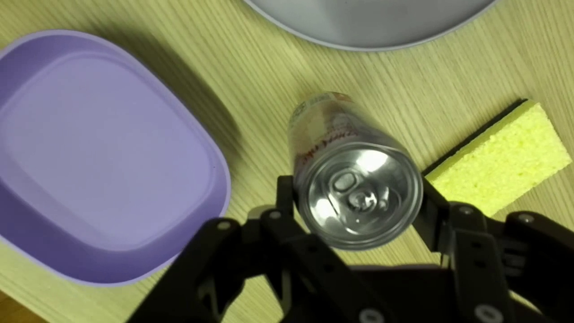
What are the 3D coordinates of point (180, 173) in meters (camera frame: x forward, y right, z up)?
(0.274, -0.091, -0.010)

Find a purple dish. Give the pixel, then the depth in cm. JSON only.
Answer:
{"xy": [103, 148], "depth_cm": 26.1}

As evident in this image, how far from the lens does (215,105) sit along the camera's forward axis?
0.850ft

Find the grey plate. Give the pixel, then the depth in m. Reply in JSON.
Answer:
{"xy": [372, 22], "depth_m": 0.234}

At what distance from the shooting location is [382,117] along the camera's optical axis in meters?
0.27

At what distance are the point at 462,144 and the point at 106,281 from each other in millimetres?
323

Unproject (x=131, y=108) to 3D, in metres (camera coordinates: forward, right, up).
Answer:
(0.250, -0.120, 0.041)

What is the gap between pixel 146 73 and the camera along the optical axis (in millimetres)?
220

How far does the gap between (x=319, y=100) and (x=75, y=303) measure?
306 mm

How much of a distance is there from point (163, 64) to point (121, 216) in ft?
0.44

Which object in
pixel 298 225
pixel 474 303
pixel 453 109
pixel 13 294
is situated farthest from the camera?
pixel 13 294

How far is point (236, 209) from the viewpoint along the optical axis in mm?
296

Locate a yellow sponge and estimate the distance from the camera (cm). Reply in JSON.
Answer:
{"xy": [497, 162], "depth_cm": 27.6}

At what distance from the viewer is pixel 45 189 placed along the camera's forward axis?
10.64 inches

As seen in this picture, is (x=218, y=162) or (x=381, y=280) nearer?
(x=381, y=280)

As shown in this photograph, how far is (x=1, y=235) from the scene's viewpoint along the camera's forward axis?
0.25m

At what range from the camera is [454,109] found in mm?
272

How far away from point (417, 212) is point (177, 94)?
19.5 cm

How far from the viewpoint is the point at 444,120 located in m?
0.28

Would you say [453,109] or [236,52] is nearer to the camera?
[236,52]
